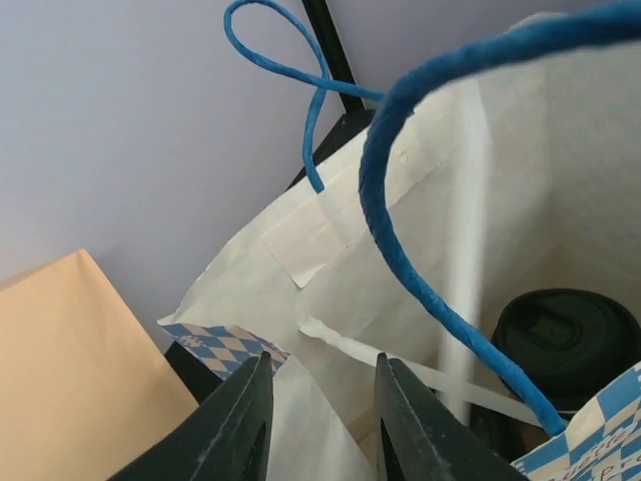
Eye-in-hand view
Prompt: If I'm looking through this camera, how far away is the point at (13, 68)? Tell me briefly.
Response: Its depth is about 39.0 cm.

Prompt: If I'm looking through this camera, how far away is the point at (47, 108)? Tell me briefly.
Response: Its depth is about 41.7 cm.

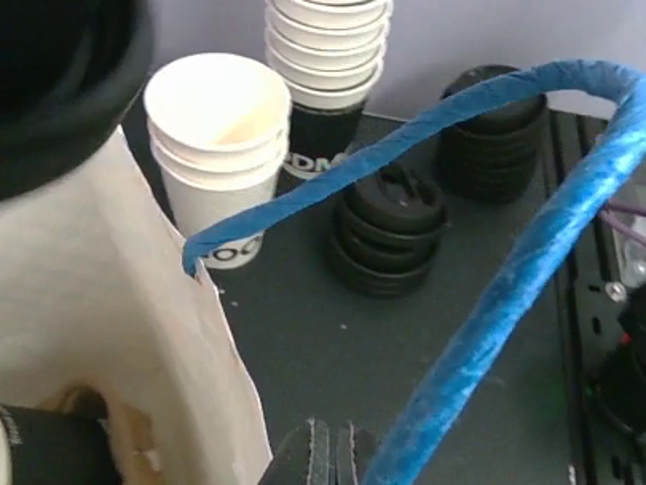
Prompt: If I'm looking through this camera, how far away is the point at (421, 161)? Tell me briefly.
Response: Its depth is about 57.3 cm.

Prompt: If I'm looking through this camera, how far away is the point at (370, 42)? Tell me briefly.
Response: Its depth is about 44.8 cm.

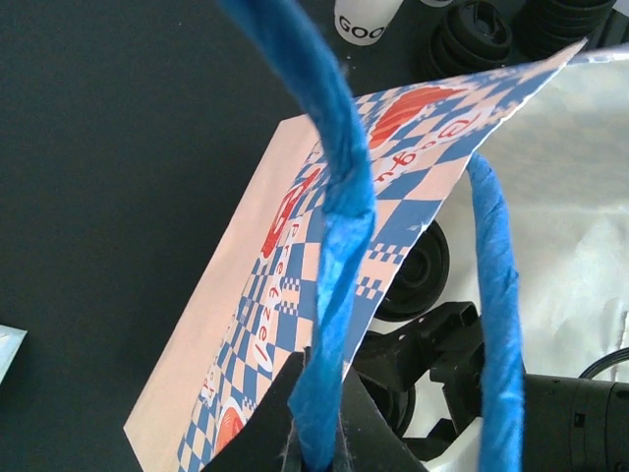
Prompt: If I'm looking through this camera, how far away is the point at (77, 121)? Tell me briefly.
Response: Its depth is about 39.5 cm.

Prompt: If I'm looking through this camera, how far away is the point at (28, 149)? Tell me briefly.
Response: Its depth is about 38.2 cm.

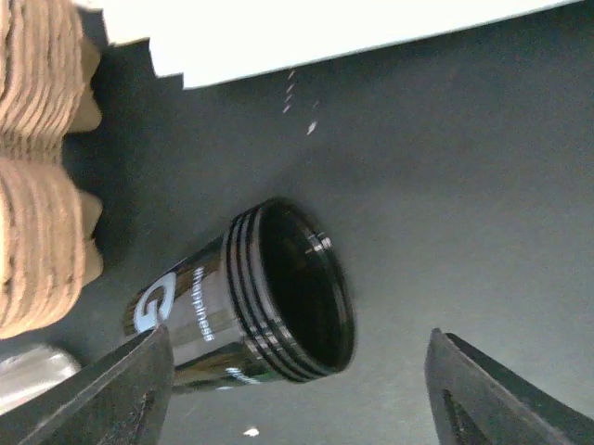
Prompt: If I'm looking through this camera, how far away is the point at (502, 370)? Tell me briefly.
Response: Its depth is about 7.0 cm.

Prompt: If I'm looking through this camera, how far away is the point at (199, 88)? Tell me briefly.
Response: Its depth is about 24.0 cm.

